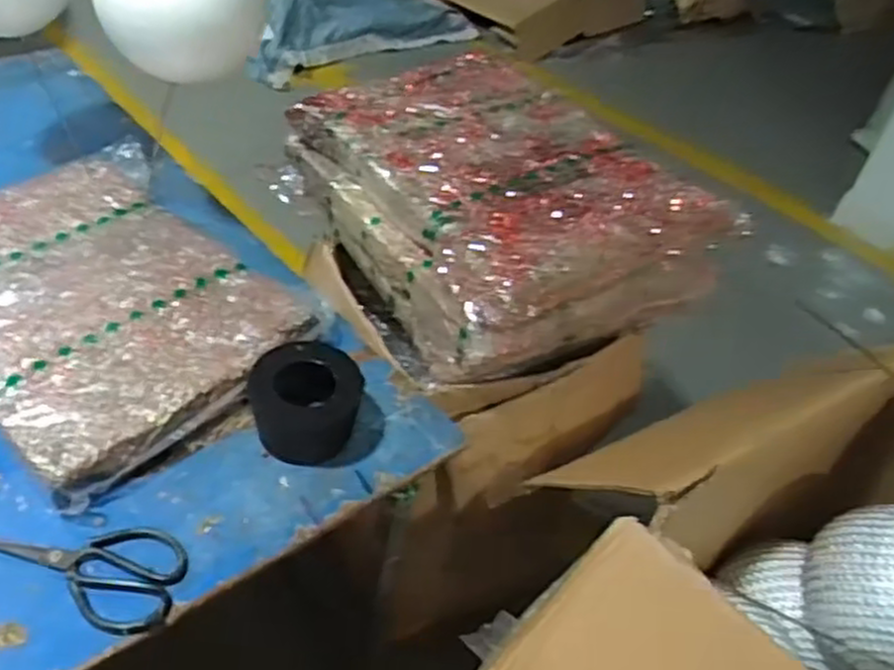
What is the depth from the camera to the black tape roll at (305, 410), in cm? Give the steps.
Opposite edges: (305, 341), (305, 466)
Real size parallel to the image plane ≈ 12.9 cm
Size in the image = 466 - 341 = 125 px
Focal length ≈ 780 px
Distance = focal length × real size / size in the image = 780 × 12.9 / 125 = 80.5 cm
